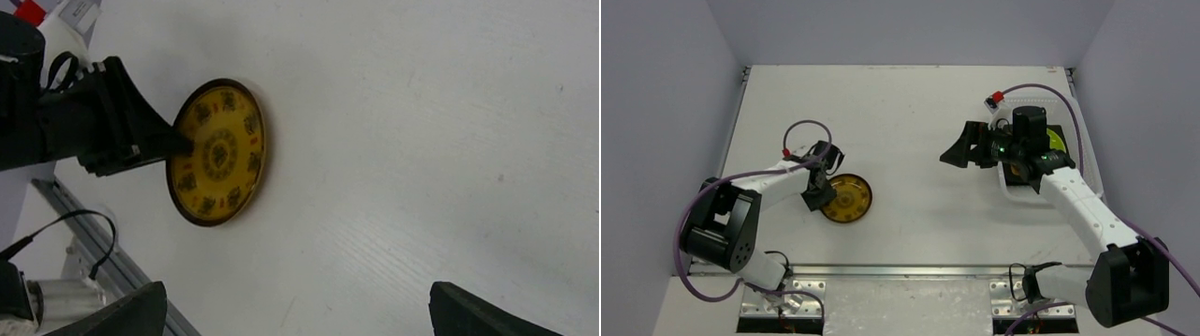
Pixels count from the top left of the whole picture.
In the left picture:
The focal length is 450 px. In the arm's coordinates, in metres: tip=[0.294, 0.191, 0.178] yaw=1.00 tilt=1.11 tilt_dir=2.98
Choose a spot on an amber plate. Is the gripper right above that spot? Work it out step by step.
Amber plate: pixel (216, 154)
Where the gripper would land: (473, 284)
Gap right in the picture ~ -0.251 m
Gap up in the picture ~ 0.134 m
Picture right, in the arm's axes = (cos(yaw), sin(yaw)) = (cos(1.00), sin(1.00)) = (0.540, 0.841)
Picture up, in the arm's axes = (-sin(yaw), cos(yaw)) = (-0.841, 0.540)
Move = gap right * picture right + gap up * picture up = -0.251 * (0.540, 0.841) + 0.134 * (-0.841, 0.540) = (-0.248, -0.139) m
Target = tip + move = (0.294, 0.191) + (-0.248, -0.139) = (0.046, 0.052) m
Length of the move = sqrt((-0.248)**2 + (-0.139)**2) = 0.284 m
Lined up (within 0.02 m)? 0.284 >= 0.02, so no
